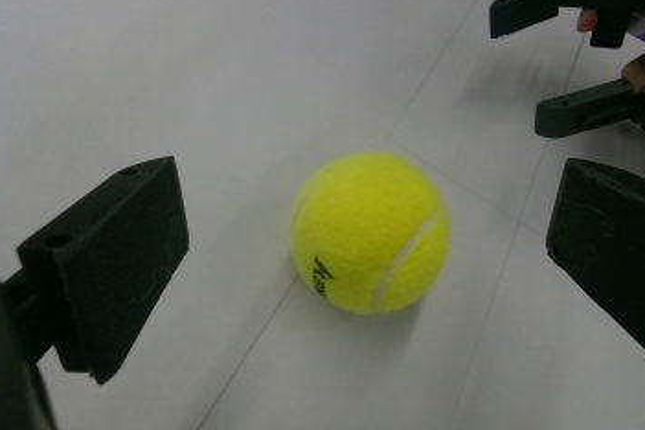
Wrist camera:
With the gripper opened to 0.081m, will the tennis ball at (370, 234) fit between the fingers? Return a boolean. true
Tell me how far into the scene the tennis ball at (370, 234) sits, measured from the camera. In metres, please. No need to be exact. 0.14
